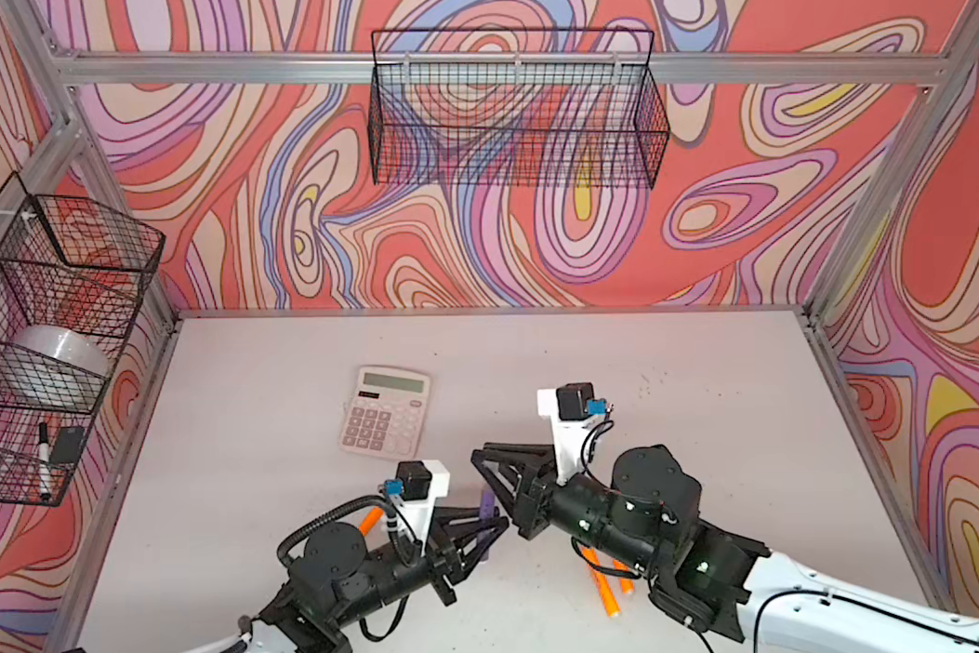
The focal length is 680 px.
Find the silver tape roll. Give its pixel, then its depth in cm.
(76, 351), 74.6 cm
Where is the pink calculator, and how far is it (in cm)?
(383, 416), 106.3 cm
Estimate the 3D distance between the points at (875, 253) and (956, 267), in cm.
22.0
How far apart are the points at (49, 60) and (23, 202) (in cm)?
21.3
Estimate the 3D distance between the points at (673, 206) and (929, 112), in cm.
36.8
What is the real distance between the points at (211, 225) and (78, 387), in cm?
46.9
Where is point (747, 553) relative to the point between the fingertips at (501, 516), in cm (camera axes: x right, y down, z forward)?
19.7, -0.4, -17.4
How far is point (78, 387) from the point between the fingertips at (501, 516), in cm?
48.2
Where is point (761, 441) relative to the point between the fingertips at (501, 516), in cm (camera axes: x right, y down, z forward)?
42.7, -5.2, 32.4
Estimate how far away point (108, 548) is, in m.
0.942
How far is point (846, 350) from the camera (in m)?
1.222
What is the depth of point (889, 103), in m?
0.993
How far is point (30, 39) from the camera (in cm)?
86.6
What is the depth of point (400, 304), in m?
1.268
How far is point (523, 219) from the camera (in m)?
1.145
